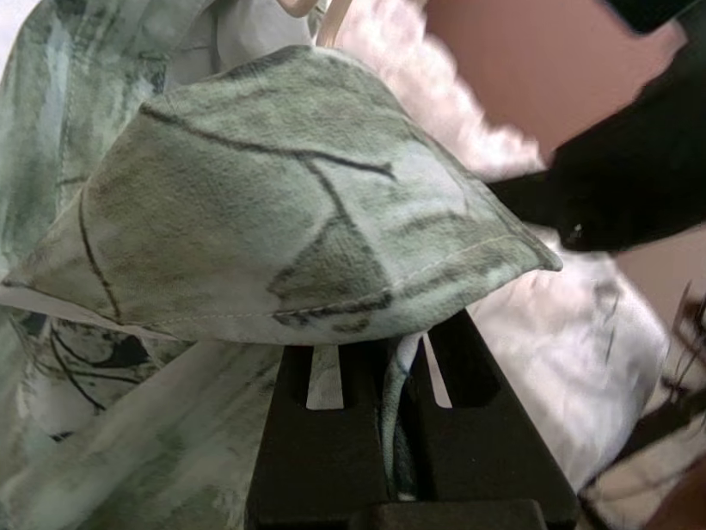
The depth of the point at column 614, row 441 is 1.1 m.
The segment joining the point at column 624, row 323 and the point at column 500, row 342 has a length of 0.5 m.
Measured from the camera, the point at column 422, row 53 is 1.6 m away.
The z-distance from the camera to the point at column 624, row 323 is 1.4 m.
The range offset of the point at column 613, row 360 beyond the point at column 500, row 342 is 0.2 m.
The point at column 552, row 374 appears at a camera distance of 1.1 m.
